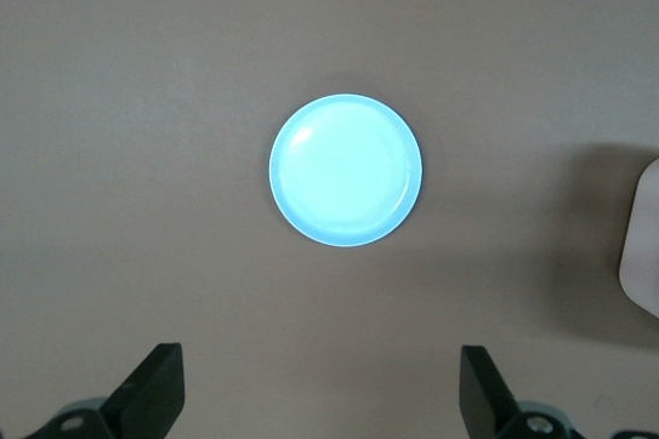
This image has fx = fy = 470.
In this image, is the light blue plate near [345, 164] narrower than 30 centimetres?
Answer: Yes
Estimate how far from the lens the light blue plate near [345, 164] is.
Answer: 58.6 centimetres
